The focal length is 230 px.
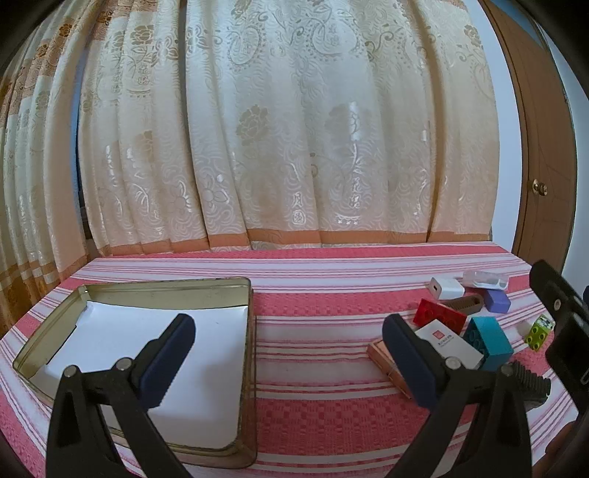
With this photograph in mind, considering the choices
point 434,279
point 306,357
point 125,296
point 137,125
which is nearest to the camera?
point 306,357

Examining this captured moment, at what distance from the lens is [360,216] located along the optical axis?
1.493 feet

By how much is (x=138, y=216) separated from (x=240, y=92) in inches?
14.16

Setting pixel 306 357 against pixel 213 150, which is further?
pixel 213 150

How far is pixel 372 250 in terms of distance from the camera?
0.445 metres

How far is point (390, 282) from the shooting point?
330 mm

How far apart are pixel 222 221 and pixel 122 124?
0.347 meters

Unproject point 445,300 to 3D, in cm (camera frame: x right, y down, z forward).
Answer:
(22.3, 6.9, 25.9)

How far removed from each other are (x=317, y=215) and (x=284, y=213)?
67 mm

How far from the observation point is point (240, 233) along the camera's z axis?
46.3 cm

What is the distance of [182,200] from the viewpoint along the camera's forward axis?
0.428m

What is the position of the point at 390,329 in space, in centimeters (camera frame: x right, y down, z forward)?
(4.6, 3.5, 9.0)

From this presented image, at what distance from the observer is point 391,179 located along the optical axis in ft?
1.404

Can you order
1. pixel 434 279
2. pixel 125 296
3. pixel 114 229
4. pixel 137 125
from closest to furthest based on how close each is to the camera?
pixel 125 296 < pixel 434 279 < pixel 137 125 < pixel 114 229

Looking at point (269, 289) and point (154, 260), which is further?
point (154, 260)

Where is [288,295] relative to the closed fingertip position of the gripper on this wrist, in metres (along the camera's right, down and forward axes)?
(0.000, 0.028, 0.184)

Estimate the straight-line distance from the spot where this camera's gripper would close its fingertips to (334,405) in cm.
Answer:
10.2

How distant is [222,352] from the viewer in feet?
0.661

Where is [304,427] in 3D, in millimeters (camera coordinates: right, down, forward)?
(12, 135, 134)

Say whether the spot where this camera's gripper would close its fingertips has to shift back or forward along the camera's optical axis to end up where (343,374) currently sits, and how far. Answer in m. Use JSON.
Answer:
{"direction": "forward", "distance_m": 0.052}

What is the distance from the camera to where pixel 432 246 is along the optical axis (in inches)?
17.63

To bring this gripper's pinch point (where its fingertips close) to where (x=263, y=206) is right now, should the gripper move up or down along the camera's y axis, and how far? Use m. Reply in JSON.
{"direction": "up", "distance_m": 0.129}

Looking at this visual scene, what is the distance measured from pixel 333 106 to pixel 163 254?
1.606 ft

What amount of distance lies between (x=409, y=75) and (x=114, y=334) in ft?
2.220

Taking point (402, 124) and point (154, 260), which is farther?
point (154, 260)

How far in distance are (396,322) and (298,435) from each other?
4.74 inches

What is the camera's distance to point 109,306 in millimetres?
254
